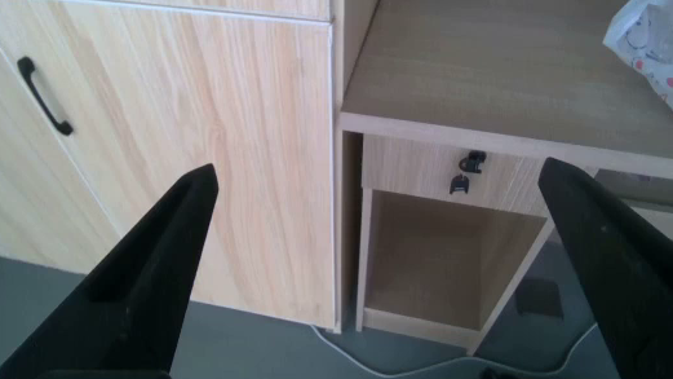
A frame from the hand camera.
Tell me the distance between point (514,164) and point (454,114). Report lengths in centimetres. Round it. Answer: roughly 10 cm
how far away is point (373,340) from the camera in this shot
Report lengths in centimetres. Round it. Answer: The camera is 106 cm from point (373,340).
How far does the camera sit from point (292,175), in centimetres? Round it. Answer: It's about 62 cm away.
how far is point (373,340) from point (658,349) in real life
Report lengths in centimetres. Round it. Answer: 104 cm or so.
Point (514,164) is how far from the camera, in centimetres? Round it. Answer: It's roughly 53 cm from the lens.
